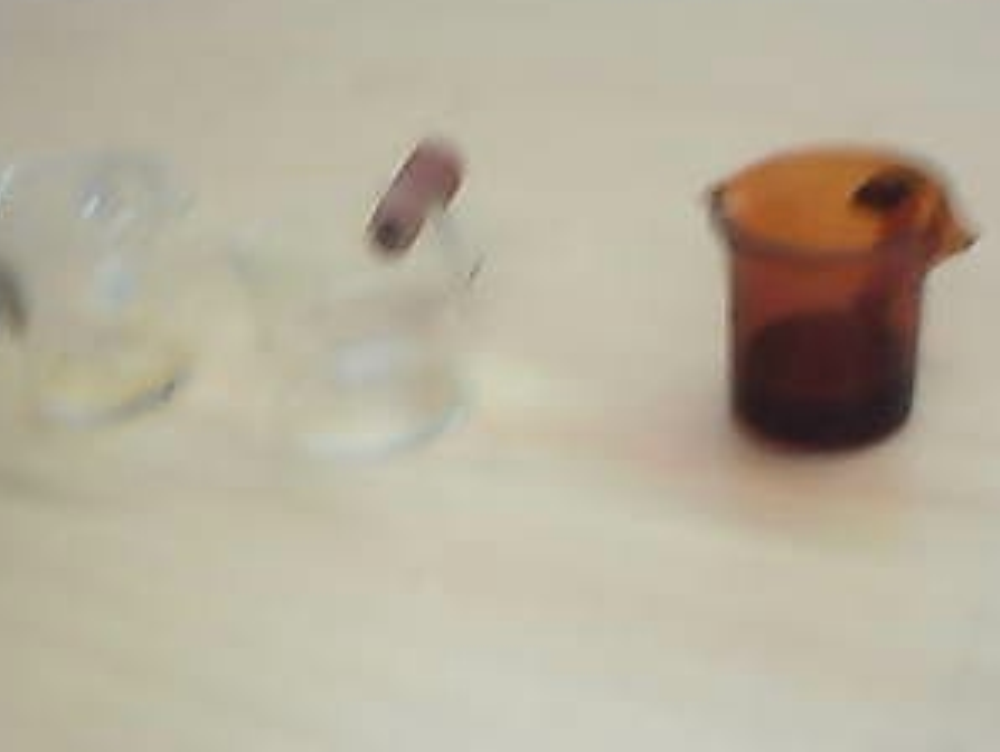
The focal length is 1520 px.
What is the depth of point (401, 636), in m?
0.374
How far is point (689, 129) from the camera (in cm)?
56.8
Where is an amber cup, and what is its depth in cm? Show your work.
Pixel: (833, 236)
Endpoints: (834, 150), (864, 441)
Apparent size = √((864 − 834)² + (441 − 150)²) = 293 px
Actual size ≈ 7.9 cm
Depth = focal length × actual size ÷ apparent size = 1520 × 7.9 ÷ 293 = 41.0 cm
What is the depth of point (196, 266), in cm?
53.6
